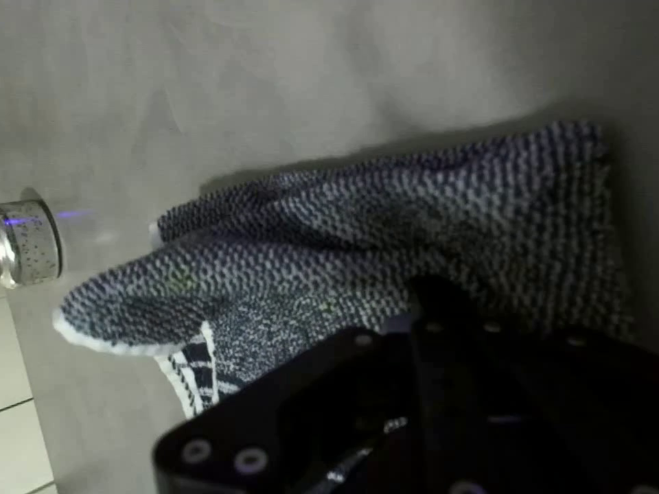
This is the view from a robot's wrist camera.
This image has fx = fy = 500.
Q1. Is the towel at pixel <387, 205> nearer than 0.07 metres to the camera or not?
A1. No

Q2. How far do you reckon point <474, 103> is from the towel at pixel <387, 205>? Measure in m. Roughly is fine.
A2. 0.04 metres

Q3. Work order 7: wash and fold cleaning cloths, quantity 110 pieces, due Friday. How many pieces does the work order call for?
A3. The work order calls for 110 pieces.

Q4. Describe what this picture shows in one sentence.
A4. A dark gripper reaches over a crumpled dark and white woven cloth on a grey surface, with a shiny cylindrical object at the left edge.

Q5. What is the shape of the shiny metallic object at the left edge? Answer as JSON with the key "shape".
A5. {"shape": "cylindrical"}

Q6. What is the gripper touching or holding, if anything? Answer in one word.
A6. Cloth

